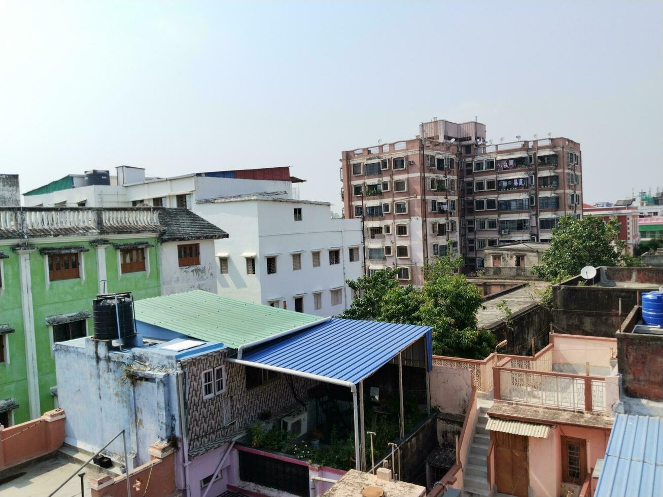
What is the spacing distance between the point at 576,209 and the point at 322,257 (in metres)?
33.1

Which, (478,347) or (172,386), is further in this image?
(478,347)

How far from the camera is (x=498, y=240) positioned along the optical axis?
2055 inches

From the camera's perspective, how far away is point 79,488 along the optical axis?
10750 millimetres

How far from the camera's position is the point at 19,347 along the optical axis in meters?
15.7

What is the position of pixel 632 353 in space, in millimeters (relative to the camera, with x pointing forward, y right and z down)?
(11305, 6732, 2356)

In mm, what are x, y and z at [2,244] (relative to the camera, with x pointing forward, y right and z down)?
(15219, -9919, -130)

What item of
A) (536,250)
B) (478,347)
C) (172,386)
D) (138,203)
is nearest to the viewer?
(172,386)

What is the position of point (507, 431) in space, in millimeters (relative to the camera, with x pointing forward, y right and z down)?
(12281, 4267, 4459)

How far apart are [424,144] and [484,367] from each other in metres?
35.7

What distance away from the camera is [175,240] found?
20469 mm

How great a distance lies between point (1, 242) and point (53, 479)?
25.0ft

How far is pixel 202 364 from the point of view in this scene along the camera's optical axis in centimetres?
1073

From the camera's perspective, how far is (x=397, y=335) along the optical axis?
12578 mm

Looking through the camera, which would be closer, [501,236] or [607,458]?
[607,458]

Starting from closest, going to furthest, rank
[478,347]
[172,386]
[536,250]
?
[172,386], [478,347], [536,250]

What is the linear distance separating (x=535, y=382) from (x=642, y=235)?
7216 centimetres

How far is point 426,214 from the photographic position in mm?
47719

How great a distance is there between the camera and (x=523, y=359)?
14.4m

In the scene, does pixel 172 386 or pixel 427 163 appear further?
pixel 427 163

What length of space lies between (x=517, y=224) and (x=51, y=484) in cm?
4752

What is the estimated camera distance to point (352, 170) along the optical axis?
51156 mm

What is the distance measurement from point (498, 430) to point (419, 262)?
35807 mm
